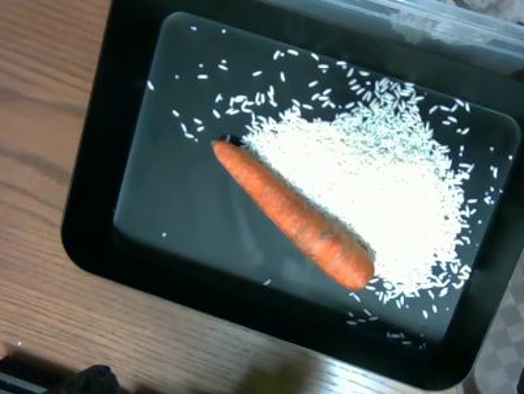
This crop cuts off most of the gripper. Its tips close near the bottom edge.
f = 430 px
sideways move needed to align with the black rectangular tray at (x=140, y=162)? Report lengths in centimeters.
Left: 12.3 centimeters.
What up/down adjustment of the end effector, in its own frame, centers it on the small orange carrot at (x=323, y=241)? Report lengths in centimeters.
Down: 4.8 centimeters.
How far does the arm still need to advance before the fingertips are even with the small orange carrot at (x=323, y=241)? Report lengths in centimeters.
16.9 centimeters.
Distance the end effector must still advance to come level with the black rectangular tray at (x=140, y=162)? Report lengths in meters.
0.217 meters.
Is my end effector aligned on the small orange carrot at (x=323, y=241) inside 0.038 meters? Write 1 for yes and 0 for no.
0
